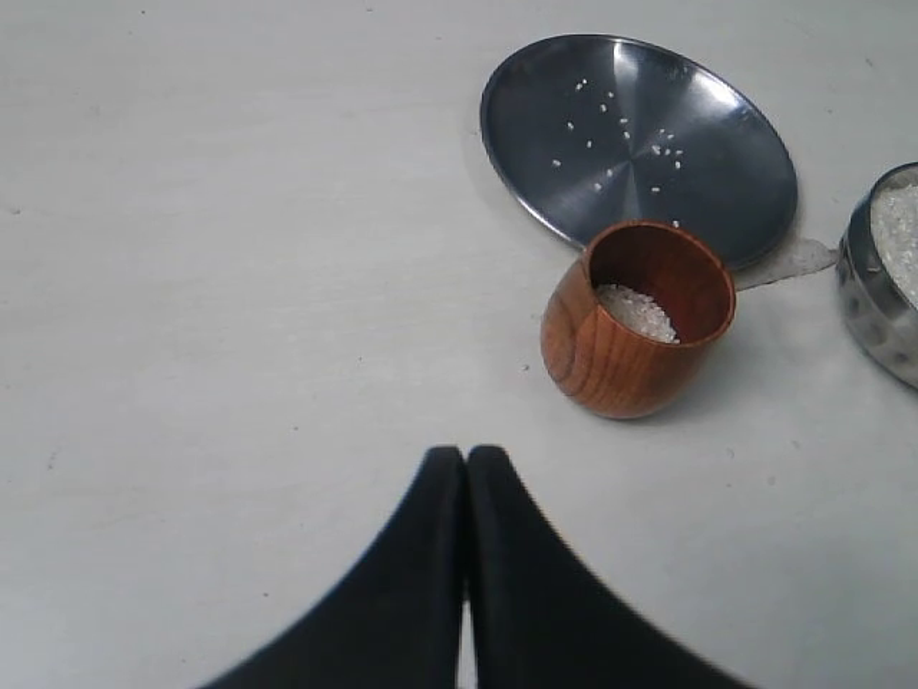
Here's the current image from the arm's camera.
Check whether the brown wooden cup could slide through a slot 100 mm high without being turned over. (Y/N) Y
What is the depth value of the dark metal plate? About 462 mm from the camera.
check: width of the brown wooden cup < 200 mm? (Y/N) Y
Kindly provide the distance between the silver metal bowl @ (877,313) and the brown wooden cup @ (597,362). Straight line: 168 mm.
